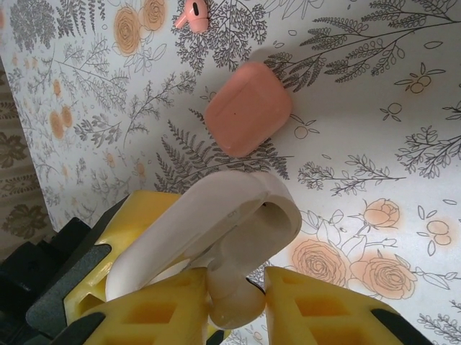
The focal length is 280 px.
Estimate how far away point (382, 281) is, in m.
0.164
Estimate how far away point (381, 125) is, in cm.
14.6
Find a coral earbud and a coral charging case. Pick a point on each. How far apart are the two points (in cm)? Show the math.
Coral earbud: at (193, 14), depth ≈ 18.7 cm
Coral charging case: at (248, 108), depth ≈ 16.8 cm
Gap across the image ≈ 7.6 cm
Depth gap = 18.7 − 16.8 = 1.9 cm
Distance = √(gap across the image² + depth gap²) = √(7.6² + 1.9²) = 7.8 cm
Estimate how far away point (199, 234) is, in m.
0.072
